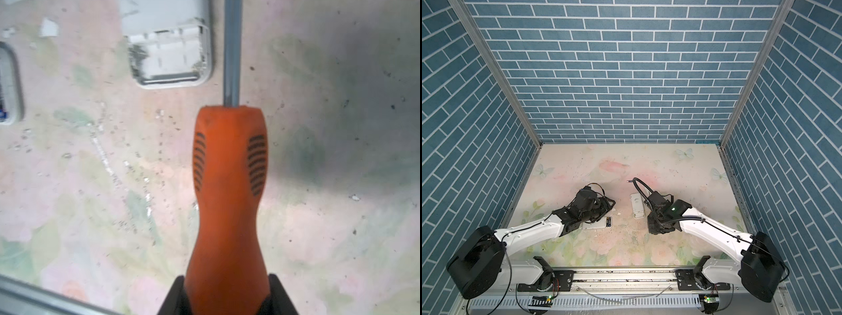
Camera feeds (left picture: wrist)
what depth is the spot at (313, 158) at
0.145 metres
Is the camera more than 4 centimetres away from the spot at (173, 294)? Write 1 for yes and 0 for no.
1
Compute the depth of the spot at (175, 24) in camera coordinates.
0.133 metres
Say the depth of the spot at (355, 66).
0.127 metres
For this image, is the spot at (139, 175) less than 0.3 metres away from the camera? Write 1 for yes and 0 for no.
1
